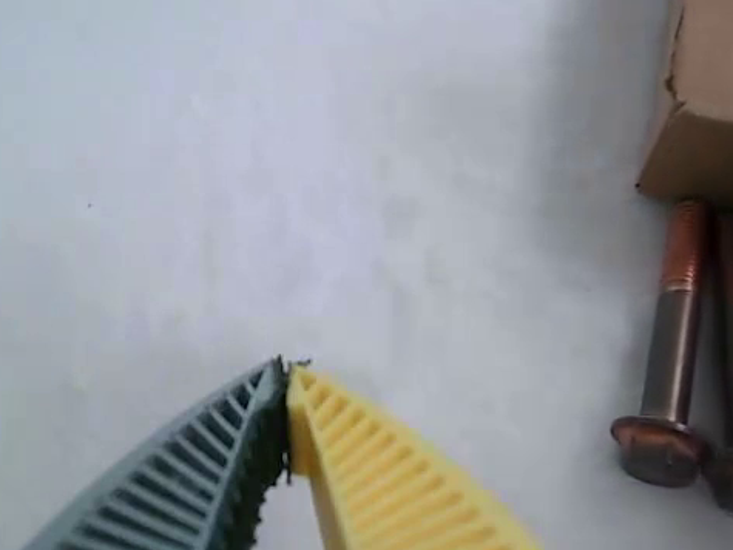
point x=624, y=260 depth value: 191 millimeters
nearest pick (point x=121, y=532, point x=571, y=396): point x=121, y=532
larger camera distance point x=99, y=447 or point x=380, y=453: point x=99, y=447
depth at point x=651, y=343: 173 millimeters
